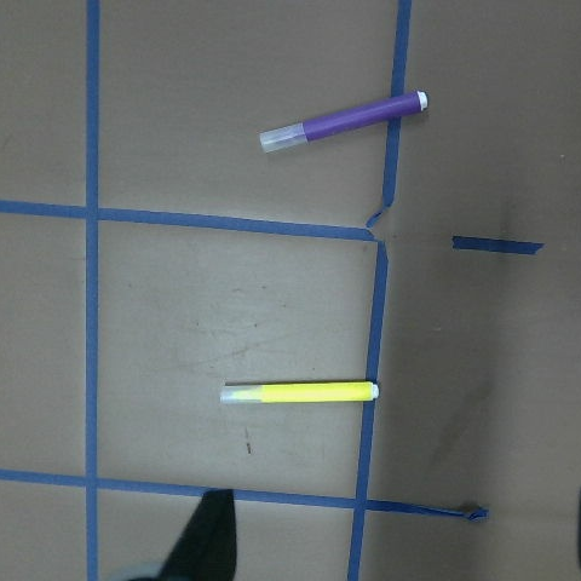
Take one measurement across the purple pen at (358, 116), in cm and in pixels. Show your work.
True size ≈ 13.6 cm
Endpoints: (260, 143), (427, 99)
Size in pixels = √((427 − 260)² + (143 − 99)²) = 173 px
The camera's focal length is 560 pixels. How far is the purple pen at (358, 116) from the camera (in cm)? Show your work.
Depth = focal length × true size ÷ size in pixels = 560 × 13.6 ÷ 173 = 44.0 cm
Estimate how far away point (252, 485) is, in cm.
49.7
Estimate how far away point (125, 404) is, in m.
0.49
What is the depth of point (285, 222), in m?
0.46
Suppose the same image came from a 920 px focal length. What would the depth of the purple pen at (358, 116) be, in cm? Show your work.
Depth = focal length × true size ÷ size in pixels = 920 × 13.6 ÷ 173 = 72.3 cm
